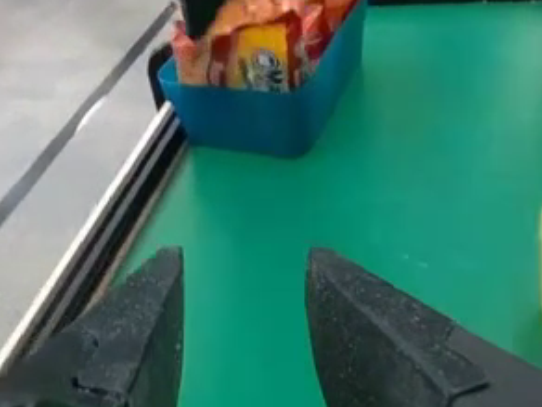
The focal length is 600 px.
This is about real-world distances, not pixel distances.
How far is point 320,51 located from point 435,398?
0.421m

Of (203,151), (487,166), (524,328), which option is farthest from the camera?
(203,151)

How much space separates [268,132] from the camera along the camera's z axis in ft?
1.523

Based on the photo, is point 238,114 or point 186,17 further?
point 238,114

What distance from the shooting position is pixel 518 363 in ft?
0.230

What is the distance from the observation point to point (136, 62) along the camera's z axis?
241.2 centimetres

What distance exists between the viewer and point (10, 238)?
173.6 centimetres

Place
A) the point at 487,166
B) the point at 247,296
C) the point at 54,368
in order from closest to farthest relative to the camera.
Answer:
the point at 54,368
the point at 247,296
the point at 487,166

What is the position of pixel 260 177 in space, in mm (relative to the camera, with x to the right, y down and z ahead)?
(-10, -20, 468)

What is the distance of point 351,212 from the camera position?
42.9 cm

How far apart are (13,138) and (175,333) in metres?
2.271

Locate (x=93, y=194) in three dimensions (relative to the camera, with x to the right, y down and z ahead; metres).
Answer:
(-0.559, -0.029, 1.835)

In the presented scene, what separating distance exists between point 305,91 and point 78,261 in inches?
7.90

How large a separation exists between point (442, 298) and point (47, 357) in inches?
13.02

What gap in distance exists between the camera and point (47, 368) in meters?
0.062

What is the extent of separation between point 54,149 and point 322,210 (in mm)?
1811

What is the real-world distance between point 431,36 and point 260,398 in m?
0.390

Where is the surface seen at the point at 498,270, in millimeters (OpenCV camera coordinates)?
(132, 39, 378)

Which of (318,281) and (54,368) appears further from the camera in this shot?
(318,281)

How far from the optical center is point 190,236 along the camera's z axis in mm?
431

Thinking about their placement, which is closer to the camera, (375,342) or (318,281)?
(375,342)

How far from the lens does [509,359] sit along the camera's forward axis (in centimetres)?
7.1

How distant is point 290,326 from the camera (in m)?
0.366
